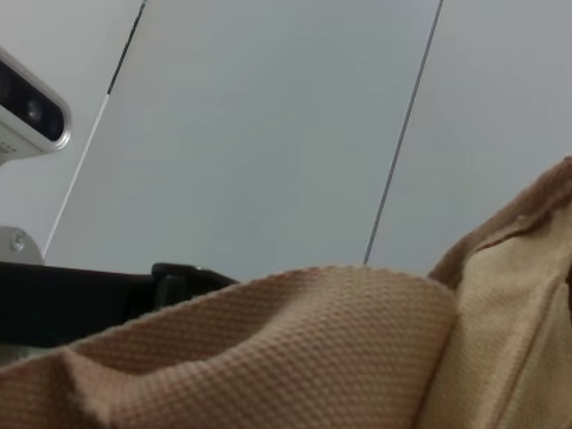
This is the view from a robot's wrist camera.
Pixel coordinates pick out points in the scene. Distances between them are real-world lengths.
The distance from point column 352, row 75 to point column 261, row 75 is 114 mm.
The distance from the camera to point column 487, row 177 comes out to 686 mm.
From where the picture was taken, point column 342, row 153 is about 778 mm away.
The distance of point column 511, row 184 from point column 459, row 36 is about 162 mm.
